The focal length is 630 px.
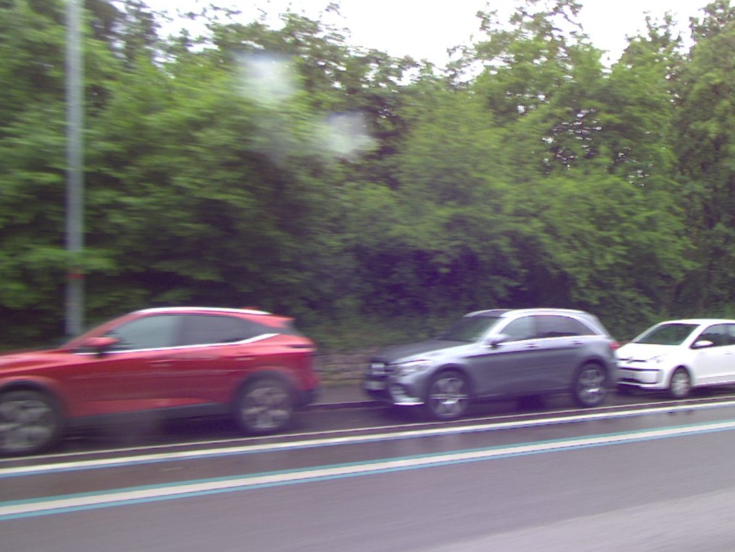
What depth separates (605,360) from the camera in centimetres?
1047

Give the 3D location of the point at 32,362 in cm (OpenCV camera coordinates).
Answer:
(-366, 93, 754)

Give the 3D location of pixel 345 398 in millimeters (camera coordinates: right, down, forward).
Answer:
(-346, 2009, 10776)

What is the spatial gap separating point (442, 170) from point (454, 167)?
2.31ft

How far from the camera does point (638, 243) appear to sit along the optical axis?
15151 millimetres

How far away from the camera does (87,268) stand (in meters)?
11.6

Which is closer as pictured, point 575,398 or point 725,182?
point 575,398

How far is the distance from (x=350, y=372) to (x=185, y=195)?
15.2 feet

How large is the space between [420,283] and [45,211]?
8640mm

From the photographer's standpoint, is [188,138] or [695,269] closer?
[188,138]

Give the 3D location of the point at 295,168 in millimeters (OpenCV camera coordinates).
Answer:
(-1170, -1718, 10852)

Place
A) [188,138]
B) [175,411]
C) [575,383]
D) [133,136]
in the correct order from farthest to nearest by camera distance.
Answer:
[133,136] → [188,138] → [575,383] → [175,411]

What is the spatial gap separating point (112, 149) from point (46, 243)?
2.36 meters

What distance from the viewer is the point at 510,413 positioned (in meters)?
8.89

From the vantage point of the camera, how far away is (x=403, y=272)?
1459 centimetres

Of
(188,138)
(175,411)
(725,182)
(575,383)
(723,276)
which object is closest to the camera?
(175,411)

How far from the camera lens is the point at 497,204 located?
12927 mm

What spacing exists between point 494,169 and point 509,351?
4.56 meters

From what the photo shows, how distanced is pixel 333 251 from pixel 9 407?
6.80m

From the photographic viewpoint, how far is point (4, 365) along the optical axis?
24.5 feet

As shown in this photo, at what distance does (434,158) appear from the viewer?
43.7ft

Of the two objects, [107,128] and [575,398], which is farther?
[107,128]

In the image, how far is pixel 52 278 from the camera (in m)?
12.8
